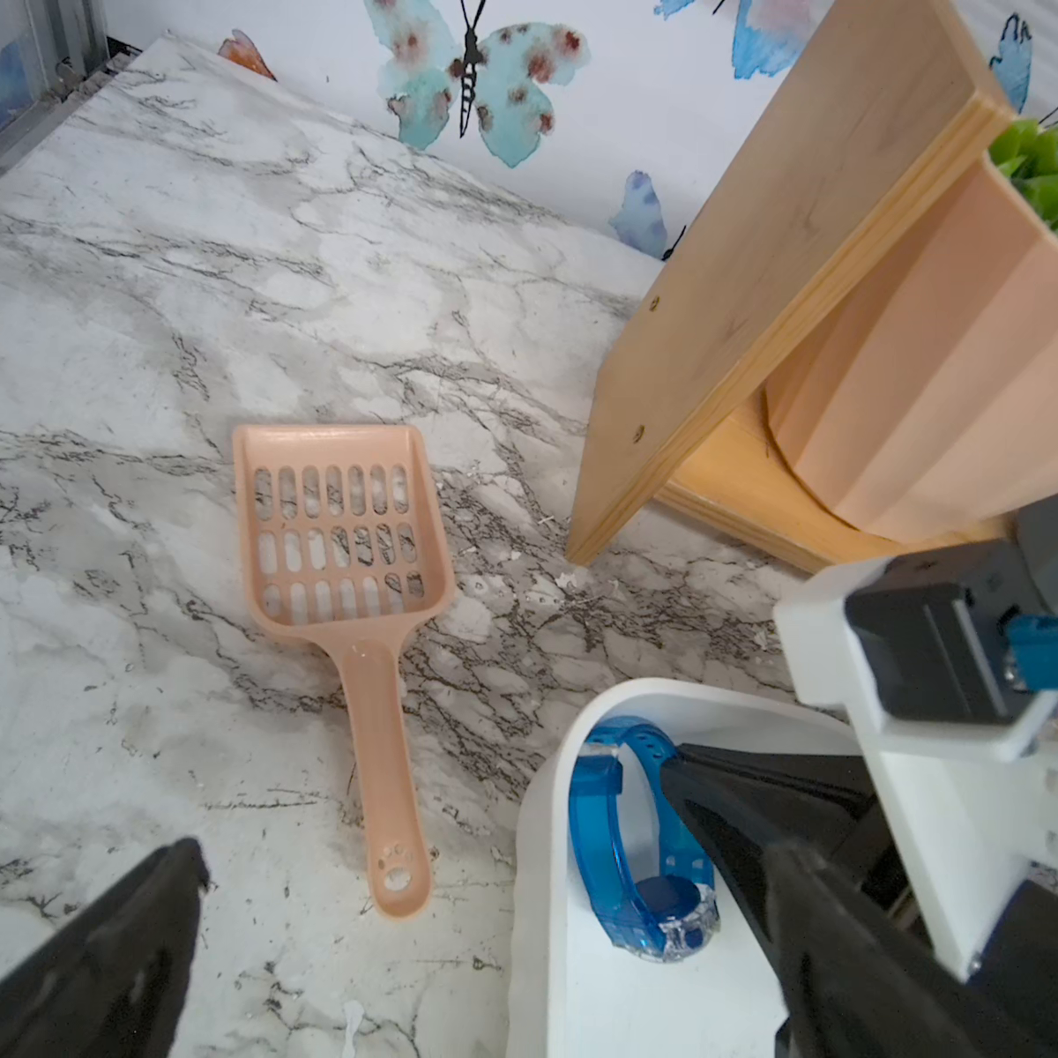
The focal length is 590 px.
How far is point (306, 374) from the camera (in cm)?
32.0
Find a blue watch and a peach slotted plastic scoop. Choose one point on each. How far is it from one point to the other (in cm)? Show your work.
Blue watch: at (656, 916), depth ~ 20.5 cm
Peach slotted plastic scoop: at (344, 541), depth ~ 28.0 cm
Difference across the image ~ 17.4 cm
Depth difference = 28.0 - 20.5 = 7.5 cm
Total distance = sqrt(difference across the image**2 + depth difference**2) = sqrt(17.4**2 + 7.5**2) = 18.9 cm
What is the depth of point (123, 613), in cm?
23.6
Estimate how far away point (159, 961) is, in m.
0.089
